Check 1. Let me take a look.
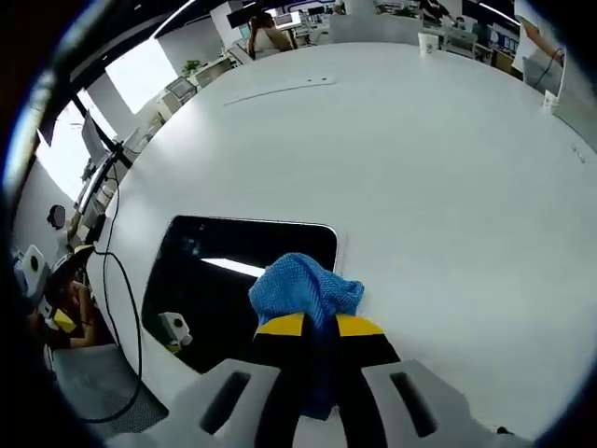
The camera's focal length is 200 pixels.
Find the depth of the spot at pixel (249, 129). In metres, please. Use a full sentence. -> Measured from the camera, the spot at pixel (249, 129) is 0.286 m away.
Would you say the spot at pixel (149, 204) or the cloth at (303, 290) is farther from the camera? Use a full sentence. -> Comparing how far the spot at pixel (149, 204) and the cloth at (303, 290) are from the camera, the farther is the spot at pixel (149, 204).
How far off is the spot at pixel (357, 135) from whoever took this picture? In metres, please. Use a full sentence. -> As far as I can tell, the spot at pixel (357, 135) is 0.212 m from the camera.
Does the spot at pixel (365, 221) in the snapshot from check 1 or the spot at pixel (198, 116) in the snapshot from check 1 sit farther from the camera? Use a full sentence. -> Ranking the spot at pixel (365, 221) in the snapshot from check 1 and the spot at pixel (198, 116) in the snapshot from check 1 by depth, the farther comes out as the spot at pixel (198, 116) in the snapshot from check 1.
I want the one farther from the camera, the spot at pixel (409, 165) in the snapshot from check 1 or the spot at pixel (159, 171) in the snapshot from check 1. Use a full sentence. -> As for the spot at pixel (409, 165) in the snapshot from check 1 and the spot at pixel (159, 171) in the snapshot from check 1, the farther away is the spot at pixel (159, 171) in the snapshot from check 1.
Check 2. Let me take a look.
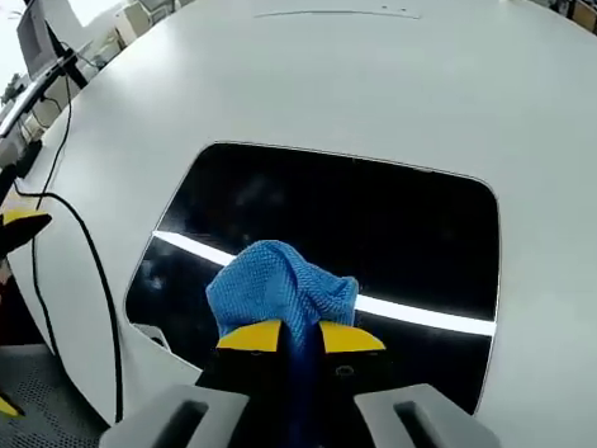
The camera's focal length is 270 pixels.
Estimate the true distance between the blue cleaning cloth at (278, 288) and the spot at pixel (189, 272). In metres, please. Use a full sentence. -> The straight-line distance between the blue cleaning cloth at (278, 288) and the spot at pixel (189, 272) is 0.076 m.
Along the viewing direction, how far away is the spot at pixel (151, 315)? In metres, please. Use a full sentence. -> The distance from the camera to the spot at pixel (151, 315) is 0.149 m.
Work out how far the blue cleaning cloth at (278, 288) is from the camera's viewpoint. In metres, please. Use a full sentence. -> The distance from the camera to the blue cleaning cloth at (278, 288) is 0.113 m.
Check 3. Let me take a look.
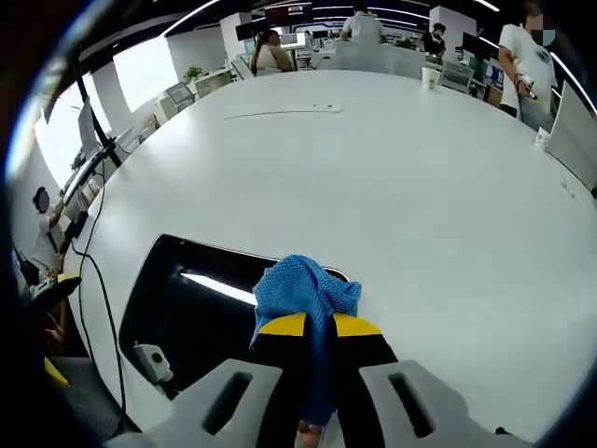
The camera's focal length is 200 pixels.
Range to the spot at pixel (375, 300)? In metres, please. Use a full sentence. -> Relative to the camera, the spot at pixel (375, 300) sits at a depth of 0.130 m.
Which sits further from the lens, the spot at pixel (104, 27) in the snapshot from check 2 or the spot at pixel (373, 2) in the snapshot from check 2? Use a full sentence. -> Seen from the camera, of the spot at pixel (373, 2) in the snapshot from check 2 and the spot at pixel (104, 27) in the snapshot from check 2 the further one is the spot at pixel (104, 27) in the snapshot from check 2.
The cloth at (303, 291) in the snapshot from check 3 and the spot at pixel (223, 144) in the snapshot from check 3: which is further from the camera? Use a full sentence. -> Given the cloth at (303, 291) in the snapshot from check 3 and the spot at pixel (223, 144) in the snapshot from check 3, the farther one from the lens is the spot at pixel (223, 144) in the snapshot from check 3.
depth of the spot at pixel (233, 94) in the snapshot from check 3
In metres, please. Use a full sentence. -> The spot at pixel (233, 94) in the snapshot from check 3 appears at a camera distance of 0.597 m.
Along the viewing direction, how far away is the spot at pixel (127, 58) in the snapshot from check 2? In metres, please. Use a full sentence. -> The scene depth at the spot at pixel (127, 58) in the snapshot from check 2 is 0.458 m.
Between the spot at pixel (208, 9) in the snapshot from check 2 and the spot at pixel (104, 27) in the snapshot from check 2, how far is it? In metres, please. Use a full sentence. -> A string stretched from the spot at pixel (104, 27) in the snapshot from check 2 to the spot at pixel (208, 9) in the snapshot from check 2 would measure 4.284 m.
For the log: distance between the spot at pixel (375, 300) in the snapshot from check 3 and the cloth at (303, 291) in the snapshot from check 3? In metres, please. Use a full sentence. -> The spot at pixel (375, 300) in the snapshot from check 3 and the cloth at (303, 291) in the snapshot from check 3 are 0.058 m apart.
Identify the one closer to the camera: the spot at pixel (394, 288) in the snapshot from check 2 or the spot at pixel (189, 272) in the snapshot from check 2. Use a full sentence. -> Of the spot at pixel (394, 288) in the snapshot from check 2 and the spot at pixel (189, 272) in the snapshot from check 2, the shallower in depth is the spot at pixel (394, 288) in the snapshot from check 2.
